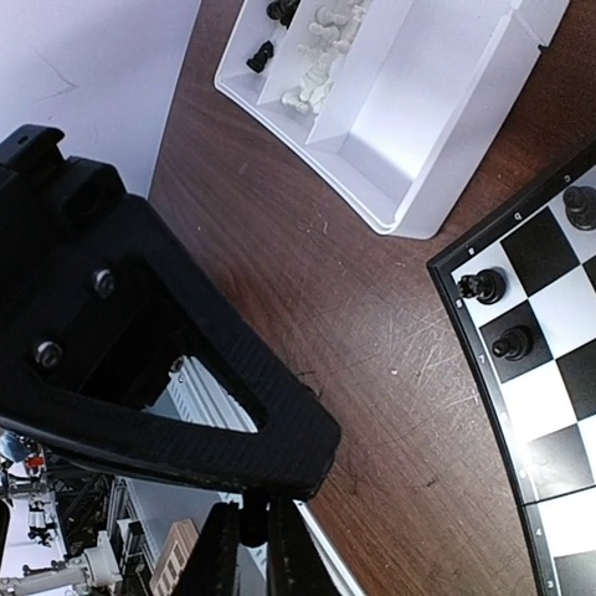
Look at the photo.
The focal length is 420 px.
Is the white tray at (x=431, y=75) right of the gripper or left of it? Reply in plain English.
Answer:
The answer is right.
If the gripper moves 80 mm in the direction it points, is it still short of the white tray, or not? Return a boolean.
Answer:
True
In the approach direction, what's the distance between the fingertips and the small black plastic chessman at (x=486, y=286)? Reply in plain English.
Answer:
102 mm.
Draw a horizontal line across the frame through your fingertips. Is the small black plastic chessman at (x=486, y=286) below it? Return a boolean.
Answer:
False.
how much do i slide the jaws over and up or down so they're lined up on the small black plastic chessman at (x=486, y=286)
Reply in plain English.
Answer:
The move is 111 mm right and 19 mm up.
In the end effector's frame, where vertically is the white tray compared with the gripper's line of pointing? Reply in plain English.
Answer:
Nudge it 123 mm up.
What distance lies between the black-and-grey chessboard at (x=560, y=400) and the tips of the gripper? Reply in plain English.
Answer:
About 153 mm.
